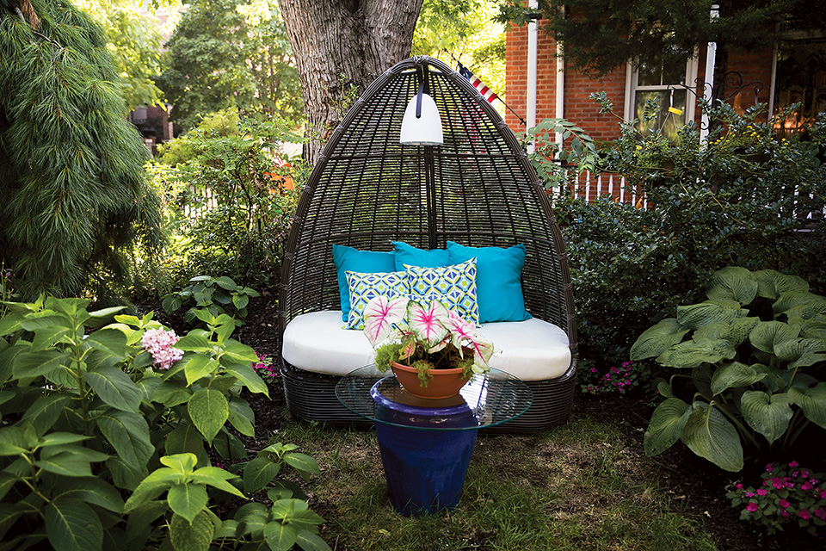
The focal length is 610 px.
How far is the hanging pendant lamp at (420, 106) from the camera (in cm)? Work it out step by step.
Edge pixels: (420, 65), (420, 144)
Physical size ≈ 35.7 cm
Size in the image = 144 - 65 = 79 px
Distance from the camera = focal length · physical size / size in the image = 610 · 35.7 / 79 = 275.7 cm
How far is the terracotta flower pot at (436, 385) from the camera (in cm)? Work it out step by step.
Edge pixels: (393, 373), (468, 379)
Physical size ≈ 25.9 cm
Size in the image = √((468 - 393)² + (379 - 373)²) = 75 px
Distance from the camera = focal length · physical size / size in the image = 610 · 25.9 / 75 = 210.7 cm
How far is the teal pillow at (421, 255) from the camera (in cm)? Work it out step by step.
Edge pixels: (395, 256), (448, 251)
Physical size ≈ 29.8 cm
Size in the image = √((448 - 395)² + (256 - 251)²) = 53 px
Distance from the camera = focal length · physical size / size in the image = 610 · 29.8 / 53 = 343.0 cm
